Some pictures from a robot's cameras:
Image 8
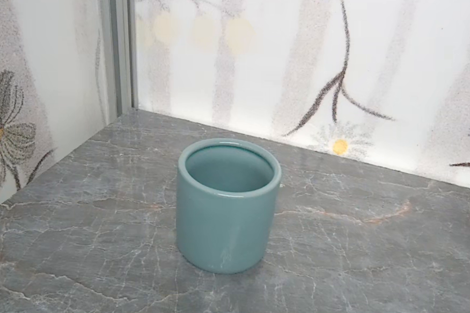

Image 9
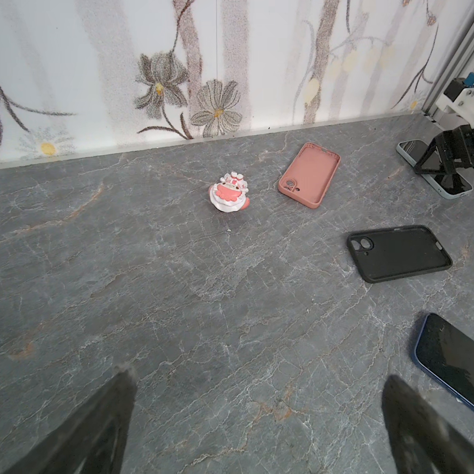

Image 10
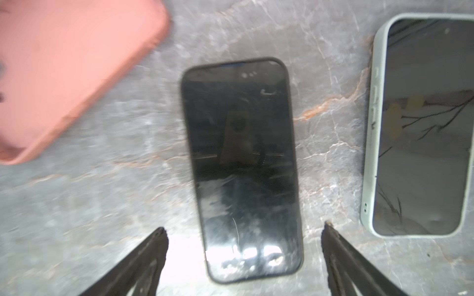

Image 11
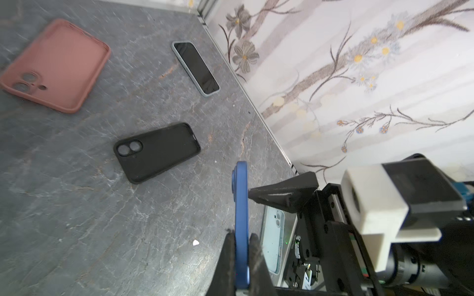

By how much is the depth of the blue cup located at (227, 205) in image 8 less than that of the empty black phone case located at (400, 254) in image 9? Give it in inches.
6.0 in
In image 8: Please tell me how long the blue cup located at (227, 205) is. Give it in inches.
About 3.9 in
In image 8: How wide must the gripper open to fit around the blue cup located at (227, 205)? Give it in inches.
About 2.8 in
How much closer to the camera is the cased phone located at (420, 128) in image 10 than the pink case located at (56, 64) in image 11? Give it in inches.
5.2 in
